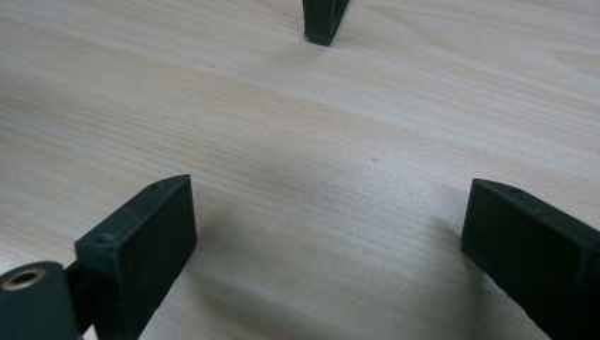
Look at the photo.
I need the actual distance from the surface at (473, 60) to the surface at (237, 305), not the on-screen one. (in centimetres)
19.0 centimetres.

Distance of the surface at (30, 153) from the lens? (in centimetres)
15.8 centimetres.

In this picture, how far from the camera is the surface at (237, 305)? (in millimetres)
123 millimetres.

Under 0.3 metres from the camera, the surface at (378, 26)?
Yep.

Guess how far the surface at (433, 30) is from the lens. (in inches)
7.9 inches.

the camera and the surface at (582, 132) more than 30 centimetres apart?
Nope.

